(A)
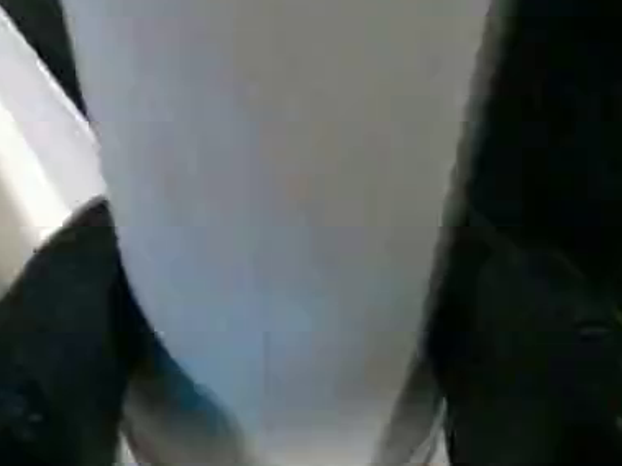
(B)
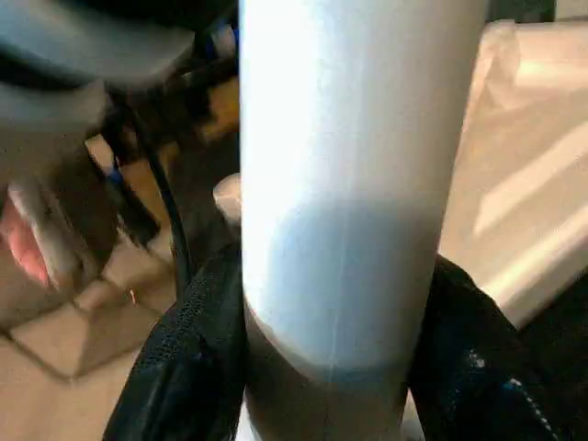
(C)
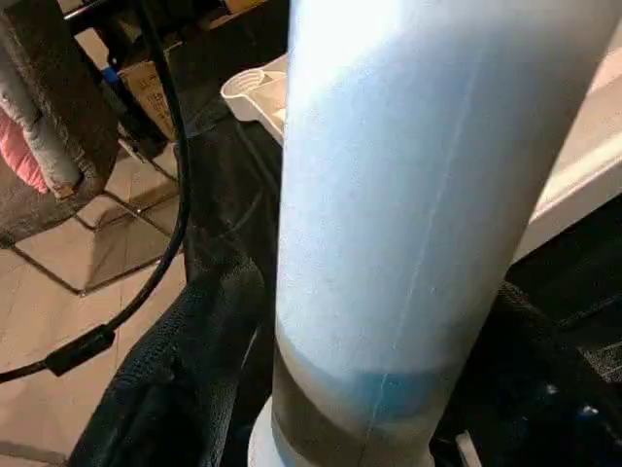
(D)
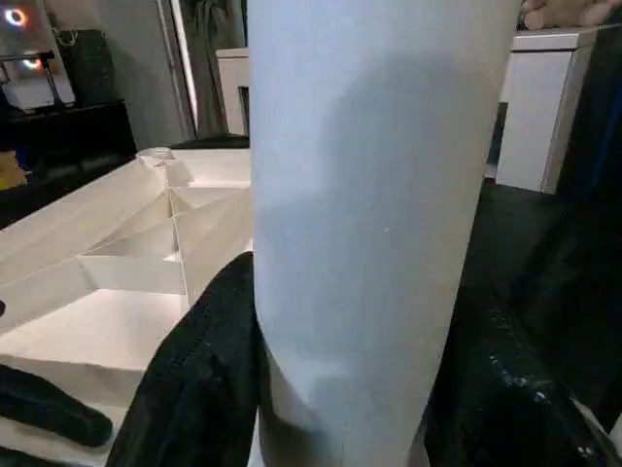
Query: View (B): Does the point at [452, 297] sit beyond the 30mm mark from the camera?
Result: yep
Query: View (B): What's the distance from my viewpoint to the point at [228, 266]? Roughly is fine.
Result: The camera sees the point at [228, 266] at a depth of 81mm.
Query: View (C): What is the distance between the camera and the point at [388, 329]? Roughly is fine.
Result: The estimated depth of the point at [388, 329] from the camera is 62mm.
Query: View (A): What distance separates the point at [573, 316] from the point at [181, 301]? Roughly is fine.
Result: The segment joining the point at [573, 316] and the point at [181, 301] has a length of 39mm.
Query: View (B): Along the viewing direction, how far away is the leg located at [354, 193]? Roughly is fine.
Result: The leg located at [354, 193] lies at roughly 57mm from the camera.
